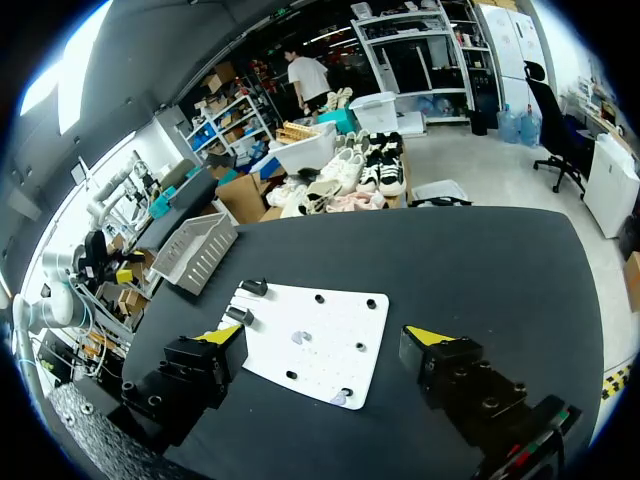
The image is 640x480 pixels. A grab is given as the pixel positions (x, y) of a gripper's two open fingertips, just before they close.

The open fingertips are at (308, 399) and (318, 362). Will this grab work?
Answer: No

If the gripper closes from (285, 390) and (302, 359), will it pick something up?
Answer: Yes

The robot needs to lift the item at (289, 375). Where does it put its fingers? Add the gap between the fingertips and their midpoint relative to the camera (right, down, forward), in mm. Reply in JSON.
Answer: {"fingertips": [[291, 386], [296, 365]], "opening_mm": 31, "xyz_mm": [-40, 168, 245]}

